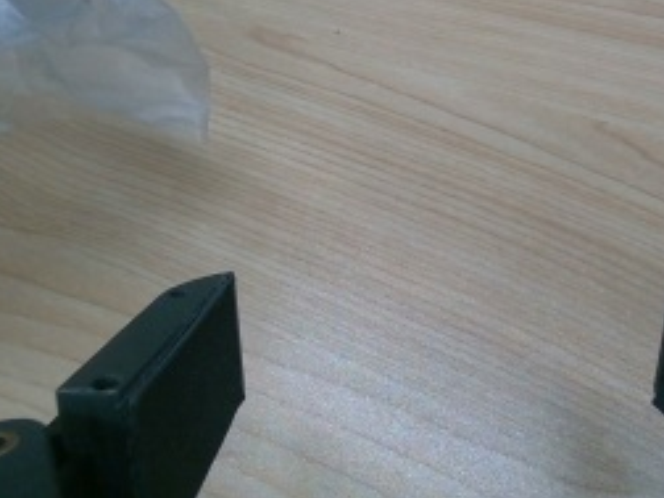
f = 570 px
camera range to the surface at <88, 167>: 0.177 meters.
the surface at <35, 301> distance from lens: 0.156 meters.
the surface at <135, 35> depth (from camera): 0.130 meters.
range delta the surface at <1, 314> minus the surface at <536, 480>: 0.040 meters.
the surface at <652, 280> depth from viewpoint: 0.133 meters.
